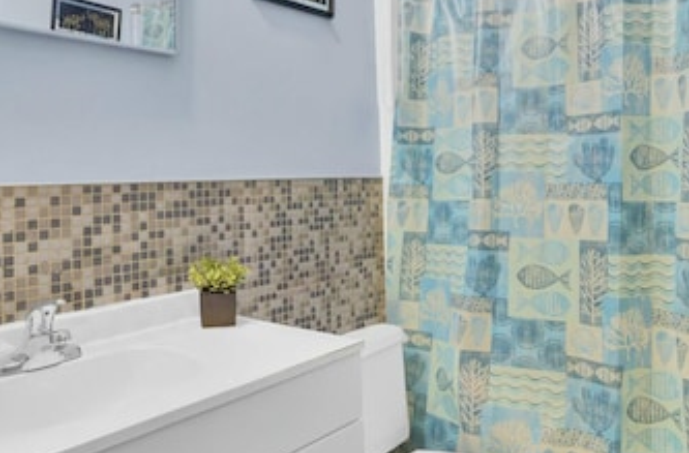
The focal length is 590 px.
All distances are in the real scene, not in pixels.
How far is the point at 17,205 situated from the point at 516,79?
138 cm

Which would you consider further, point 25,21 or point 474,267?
point 474,267

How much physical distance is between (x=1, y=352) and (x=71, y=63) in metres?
0.61

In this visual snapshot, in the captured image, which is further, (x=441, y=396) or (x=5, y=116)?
(x=441, y=396)

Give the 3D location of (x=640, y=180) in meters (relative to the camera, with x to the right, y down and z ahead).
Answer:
(0.83, -0.13, 1.64)

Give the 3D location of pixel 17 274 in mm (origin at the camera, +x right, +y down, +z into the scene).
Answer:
(-652, 91, 1220)

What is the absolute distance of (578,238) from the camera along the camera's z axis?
1.69m

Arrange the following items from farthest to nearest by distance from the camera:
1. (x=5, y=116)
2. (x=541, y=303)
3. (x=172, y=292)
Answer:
1. (x=541, y=303)
2. (x=172, y=292)
3. (x=5, y=116)

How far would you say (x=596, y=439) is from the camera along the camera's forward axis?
168 cm

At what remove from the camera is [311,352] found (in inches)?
47.4

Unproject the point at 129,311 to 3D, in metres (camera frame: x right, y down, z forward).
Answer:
(-0.49, 0.19, 1.38)

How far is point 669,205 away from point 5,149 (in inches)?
63.9

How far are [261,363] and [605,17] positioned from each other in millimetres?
1316

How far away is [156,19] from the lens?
1403 millimetres

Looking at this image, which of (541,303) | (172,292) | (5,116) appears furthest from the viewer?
(541,303)

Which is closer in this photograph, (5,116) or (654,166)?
(5,116)

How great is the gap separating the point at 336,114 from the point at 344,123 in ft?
0.16

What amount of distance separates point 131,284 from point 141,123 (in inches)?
14.9

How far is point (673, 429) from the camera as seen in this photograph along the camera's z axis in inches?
64.0

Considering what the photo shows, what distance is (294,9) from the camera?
175cm

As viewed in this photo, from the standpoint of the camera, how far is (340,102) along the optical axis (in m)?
1.93

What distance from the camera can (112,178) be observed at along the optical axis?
4.45ft

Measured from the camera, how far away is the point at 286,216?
5.75 feet
